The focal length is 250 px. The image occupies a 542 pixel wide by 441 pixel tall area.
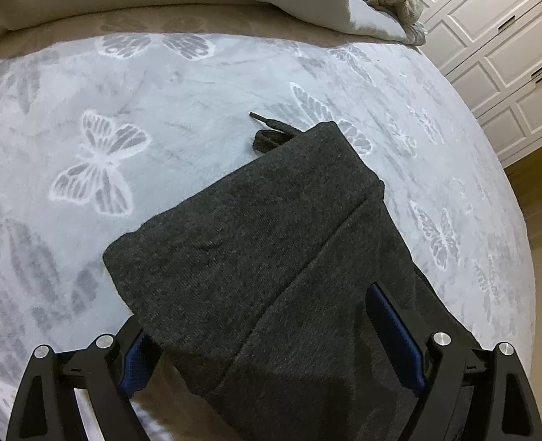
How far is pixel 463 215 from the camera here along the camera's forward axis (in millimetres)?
331

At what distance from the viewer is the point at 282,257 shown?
0.354 feet

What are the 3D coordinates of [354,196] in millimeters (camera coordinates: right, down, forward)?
(47, -13, 138)

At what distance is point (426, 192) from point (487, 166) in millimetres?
687

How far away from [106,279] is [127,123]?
0.095m

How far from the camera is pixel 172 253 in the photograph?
0.281 feet

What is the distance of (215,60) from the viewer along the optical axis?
192mm

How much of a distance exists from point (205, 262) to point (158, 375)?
64mm

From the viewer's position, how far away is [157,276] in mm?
80

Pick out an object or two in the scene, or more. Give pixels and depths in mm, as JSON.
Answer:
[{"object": "dark grey pants", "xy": [275, 255], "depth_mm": 106}, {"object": "drawstring", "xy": [270, 135], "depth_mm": 172}, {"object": "bed", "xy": [200, 78], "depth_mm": 176}]

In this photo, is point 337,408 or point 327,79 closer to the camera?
point 337,408

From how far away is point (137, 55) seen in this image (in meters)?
0.155

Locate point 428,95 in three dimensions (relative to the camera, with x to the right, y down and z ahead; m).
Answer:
(0.415, -0.331, 0.520)

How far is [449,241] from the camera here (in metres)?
0.269

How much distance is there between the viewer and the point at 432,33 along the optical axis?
4.018ft

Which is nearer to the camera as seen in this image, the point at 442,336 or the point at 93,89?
the point at 442,336

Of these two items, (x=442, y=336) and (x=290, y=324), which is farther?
(x=290, y=324)

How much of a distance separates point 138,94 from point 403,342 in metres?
0.202
